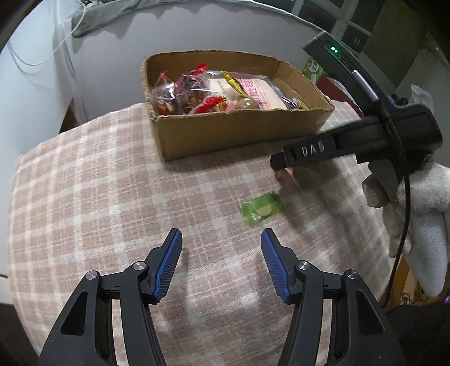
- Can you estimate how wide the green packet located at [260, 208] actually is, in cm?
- I'd put it at 2.4 cm.
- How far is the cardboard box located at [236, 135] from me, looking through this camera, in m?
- It's about 0.183 m away.
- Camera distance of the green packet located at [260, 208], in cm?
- The camera is 17.2 cm from the green packet located at [260, 208].
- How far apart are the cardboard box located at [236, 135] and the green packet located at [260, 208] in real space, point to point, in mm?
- Around 82 mm, point to point.
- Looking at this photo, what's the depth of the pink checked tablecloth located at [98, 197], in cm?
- The camera is 14.9 cm from the pink checked tablecloth located at [98, 197].
